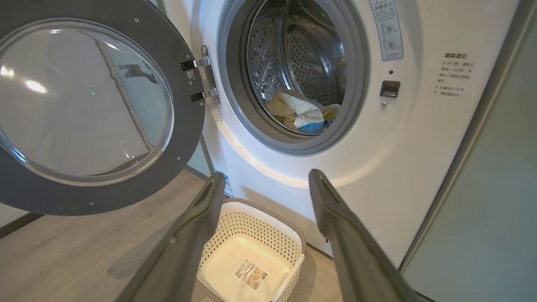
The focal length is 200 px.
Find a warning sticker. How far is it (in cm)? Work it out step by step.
Position in the image: (250, 274)
Edge pixels: (239, 266), (262, 282)
Size in the image = sqrt((262 - 239)**2 + (282 - 266)**2) = 28 px
True size ~ 7.6 cm
Distance = focal length * true size / size in the image = 200 * 7.6 / 28 = 54.3 cm
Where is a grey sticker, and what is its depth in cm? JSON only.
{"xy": [392, 50], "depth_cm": 24.7}
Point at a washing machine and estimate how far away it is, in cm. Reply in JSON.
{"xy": [123, 81], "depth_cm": 37.8}
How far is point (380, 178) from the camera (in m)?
0.33
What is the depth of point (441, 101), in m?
0.23
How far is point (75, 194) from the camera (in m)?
0.38
